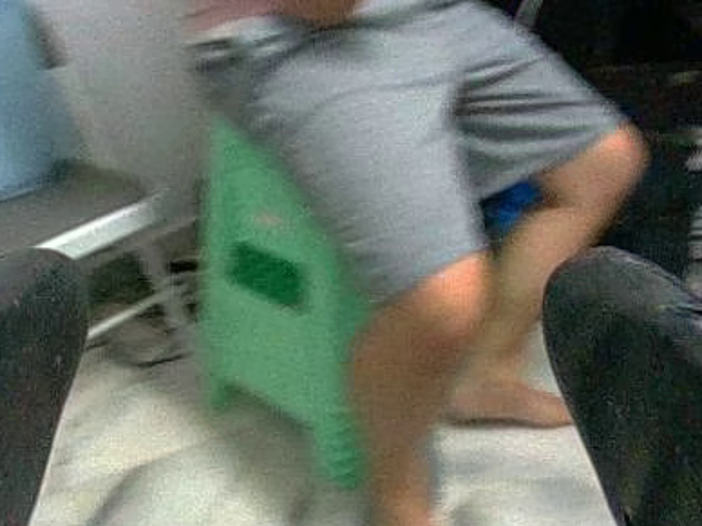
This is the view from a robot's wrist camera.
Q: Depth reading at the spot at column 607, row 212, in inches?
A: Roughly 38 in
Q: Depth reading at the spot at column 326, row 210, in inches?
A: Roughly 32 in
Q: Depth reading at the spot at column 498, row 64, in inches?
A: Roughly 36 in
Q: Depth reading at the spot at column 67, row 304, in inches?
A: Roughly 4 in
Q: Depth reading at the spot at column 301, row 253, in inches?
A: Roughly 40 in
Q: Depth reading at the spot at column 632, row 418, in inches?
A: Roughly 3 in
